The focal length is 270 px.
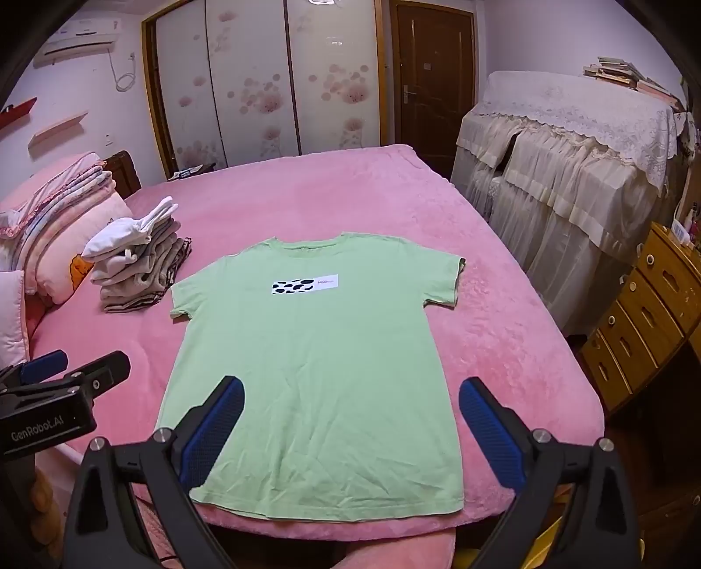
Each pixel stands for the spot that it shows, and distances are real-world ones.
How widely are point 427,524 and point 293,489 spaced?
0.582 ft

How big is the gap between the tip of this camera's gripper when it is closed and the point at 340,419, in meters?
0.238

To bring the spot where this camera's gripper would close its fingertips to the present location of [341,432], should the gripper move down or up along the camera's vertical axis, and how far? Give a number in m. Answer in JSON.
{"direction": "down", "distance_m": 0.133}

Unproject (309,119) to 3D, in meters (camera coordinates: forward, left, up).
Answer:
(1.807, 0.337, 1.500)

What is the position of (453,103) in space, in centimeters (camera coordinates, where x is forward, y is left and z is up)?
(212.2, -109.0, 212.1)

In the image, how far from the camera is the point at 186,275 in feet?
2.015

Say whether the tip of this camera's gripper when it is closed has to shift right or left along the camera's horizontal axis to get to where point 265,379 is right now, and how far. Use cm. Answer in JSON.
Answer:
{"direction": "left", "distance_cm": 13.2}

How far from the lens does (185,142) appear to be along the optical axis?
1.818 m

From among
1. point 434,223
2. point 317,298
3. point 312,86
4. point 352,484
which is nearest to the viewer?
point 352,484

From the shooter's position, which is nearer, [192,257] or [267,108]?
[192,257]

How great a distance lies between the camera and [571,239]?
2.485 ft

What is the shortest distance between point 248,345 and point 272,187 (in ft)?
2.735

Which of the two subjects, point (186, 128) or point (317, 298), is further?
point (186, 128)

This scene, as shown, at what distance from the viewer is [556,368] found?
0.340 meters

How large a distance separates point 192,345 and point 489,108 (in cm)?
201.9

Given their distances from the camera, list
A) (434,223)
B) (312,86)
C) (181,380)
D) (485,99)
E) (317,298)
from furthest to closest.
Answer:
(312,86) > (485,99) > (434,223) > (317,298) > (181,380)

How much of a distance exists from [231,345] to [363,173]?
2.995 feet

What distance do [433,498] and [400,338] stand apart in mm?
248

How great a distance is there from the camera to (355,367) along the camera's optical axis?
0.390 m

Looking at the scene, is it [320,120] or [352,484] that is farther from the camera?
[320,120]

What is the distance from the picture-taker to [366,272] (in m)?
0.541

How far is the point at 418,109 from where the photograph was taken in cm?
219.6

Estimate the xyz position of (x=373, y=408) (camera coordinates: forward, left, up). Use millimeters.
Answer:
(342, -31, -144)

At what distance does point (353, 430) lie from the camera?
0.323m

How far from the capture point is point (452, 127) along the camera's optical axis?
2.310 m

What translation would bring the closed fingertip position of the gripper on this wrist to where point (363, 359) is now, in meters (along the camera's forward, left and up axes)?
(0.270, -0.018, -0.050)

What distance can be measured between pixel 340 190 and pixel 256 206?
311mm
